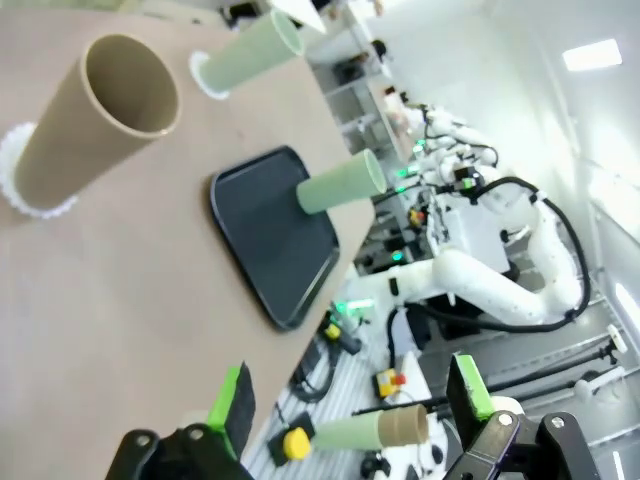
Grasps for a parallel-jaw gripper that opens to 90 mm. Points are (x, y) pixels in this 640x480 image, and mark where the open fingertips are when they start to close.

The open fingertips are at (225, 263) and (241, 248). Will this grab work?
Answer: Yes

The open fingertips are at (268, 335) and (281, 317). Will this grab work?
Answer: No

